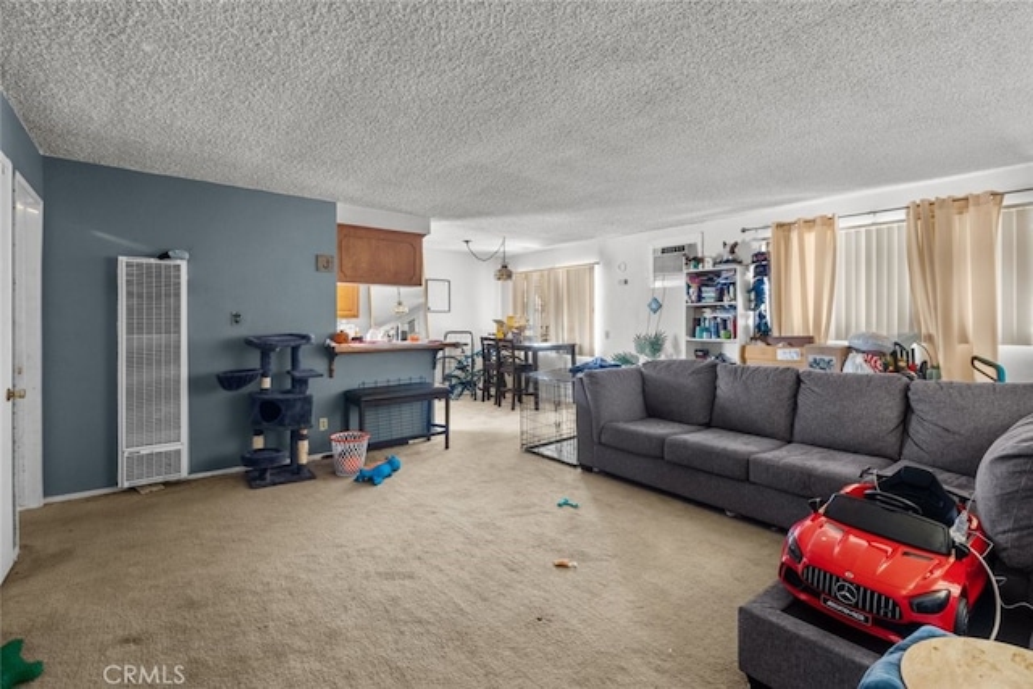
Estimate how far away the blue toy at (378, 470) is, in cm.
396.5
